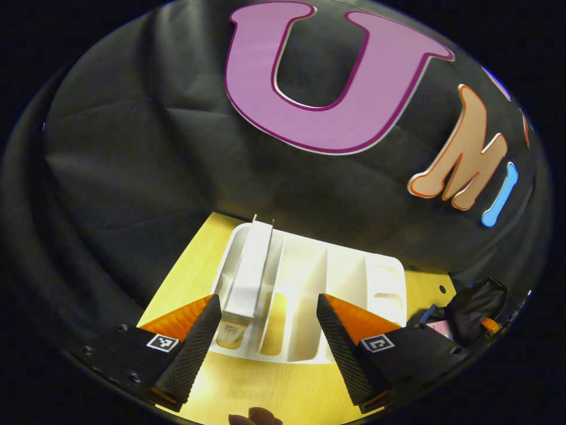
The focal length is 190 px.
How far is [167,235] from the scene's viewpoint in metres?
0.46

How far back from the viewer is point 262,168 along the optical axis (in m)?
0.35

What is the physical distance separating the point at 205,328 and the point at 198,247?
371 mm

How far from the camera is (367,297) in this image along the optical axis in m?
0.27

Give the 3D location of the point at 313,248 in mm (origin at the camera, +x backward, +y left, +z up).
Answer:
(-336, -56, -75)

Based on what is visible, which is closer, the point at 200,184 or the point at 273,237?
the point at 273,237

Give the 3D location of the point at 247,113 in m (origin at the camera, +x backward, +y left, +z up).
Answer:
(-0.257, 0.054, 0.179)

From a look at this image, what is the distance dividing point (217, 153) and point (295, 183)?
16.6 cm

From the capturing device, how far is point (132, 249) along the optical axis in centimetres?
39.9

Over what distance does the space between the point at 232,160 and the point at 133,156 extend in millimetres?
211

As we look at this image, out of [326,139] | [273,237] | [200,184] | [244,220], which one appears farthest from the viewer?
[244,220]

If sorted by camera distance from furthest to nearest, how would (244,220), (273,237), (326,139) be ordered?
(244,220)
(273,237)
(326,139)

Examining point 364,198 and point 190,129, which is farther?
point 364,198

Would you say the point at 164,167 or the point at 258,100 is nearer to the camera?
the point at 258,100

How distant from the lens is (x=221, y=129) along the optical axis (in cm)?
28.9

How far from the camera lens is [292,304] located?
39.4 cm

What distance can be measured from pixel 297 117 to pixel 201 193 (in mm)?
315

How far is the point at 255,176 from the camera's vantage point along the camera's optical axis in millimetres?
366

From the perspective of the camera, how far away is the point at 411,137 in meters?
0.25

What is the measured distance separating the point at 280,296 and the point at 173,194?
1.239ft

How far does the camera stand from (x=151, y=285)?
484 millimetres

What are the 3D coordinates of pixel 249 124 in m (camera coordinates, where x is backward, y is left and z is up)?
(-0.279, 0.053, 0.167)

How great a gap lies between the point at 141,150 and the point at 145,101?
0.12 m
